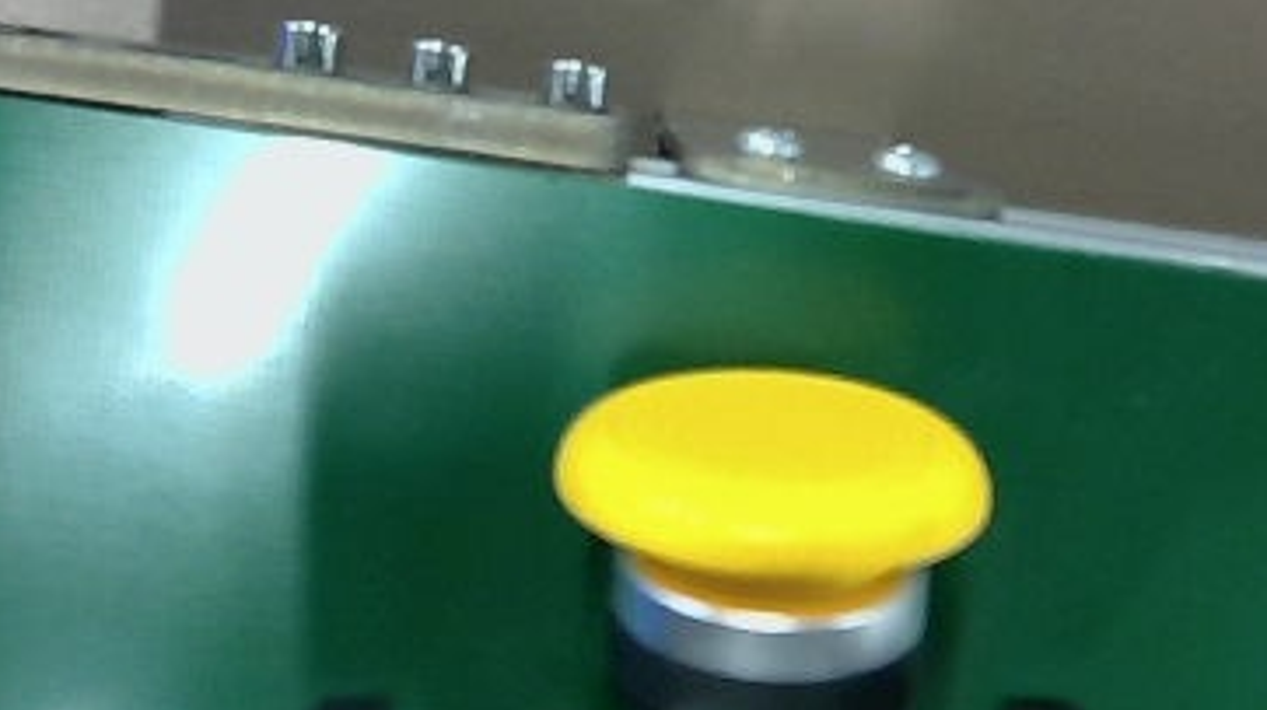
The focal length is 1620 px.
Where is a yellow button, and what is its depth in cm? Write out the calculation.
Position in the image: (764, 487)
Endpoints: (556, 474), (989, 504)
Apparent size = √((989 − 556)² + (504 − 474)²) = 434 px
True size ≈ 4.7 cm
Distance = focal length × true size ÷ apparent size = 1620 × 4.7 ÷ 434 = 17.5 cm
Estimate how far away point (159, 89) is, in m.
0.177
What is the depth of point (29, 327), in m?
0.180
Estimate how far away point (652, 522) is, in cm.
16.5
